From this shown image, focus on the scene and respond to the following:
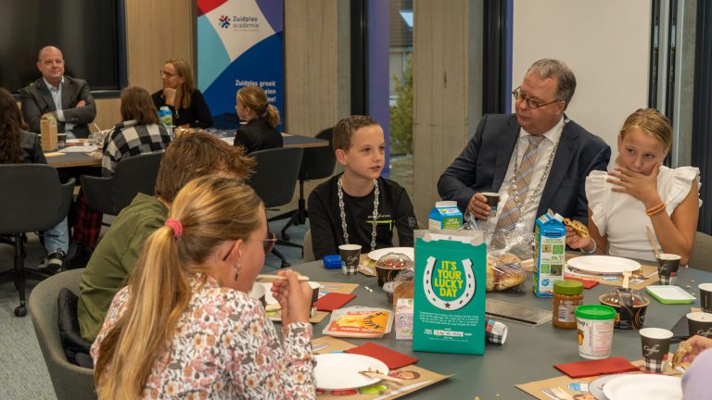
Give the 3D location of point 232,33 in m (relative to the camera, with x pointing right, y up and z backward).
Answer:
(-1.19, 1.59, -7.91)

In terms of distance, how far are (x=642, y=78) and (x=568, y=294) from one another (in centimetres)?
260

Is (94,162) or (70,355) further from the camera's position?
(94,162)

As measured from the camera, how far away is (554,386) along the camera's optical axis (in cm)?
182

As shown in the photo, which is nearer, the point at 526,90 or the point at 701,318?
the point at 701,318

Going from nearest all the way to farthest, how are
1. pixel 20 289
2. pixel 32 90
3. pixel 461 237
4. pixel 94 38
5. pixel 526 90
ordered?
pixel 461 237, pixel 526 90, pixel 20 289, pixel 32 90, pixel 94 38

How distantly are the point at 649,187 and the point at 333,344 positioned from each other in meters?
1.51

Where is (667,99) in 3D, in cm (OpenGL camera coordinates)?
(167, 54, -443)

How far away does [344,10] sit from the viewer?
775 cm

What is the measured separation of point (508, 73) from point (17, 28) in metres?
4.69

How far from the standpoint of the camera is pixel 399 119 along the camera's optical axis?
24.1 feet

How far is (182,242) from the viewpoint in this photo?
1.67 m

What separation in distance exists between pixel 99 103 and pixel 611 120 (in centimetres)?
521

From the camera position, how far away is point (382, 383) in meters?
1.84

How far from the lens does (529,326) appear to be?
2232 mm

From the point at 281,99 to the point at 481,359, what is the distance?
6418 millimetres

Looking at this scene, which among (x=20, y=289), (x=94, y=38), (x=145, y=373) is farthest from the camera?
(x=94, y=38)

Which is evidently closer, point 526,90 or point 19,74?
point 526,90

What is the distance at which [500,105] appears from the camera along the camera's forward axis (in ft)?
20.3

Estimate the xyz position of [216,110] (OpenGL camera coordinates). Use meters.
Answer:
(-1.35, 0.87, -8.01)

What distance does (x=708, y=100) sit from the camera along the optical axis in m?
4.42

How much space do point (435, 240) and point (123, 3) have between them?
6.85 meters

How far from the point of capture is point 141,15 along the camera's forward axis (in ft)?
26.7
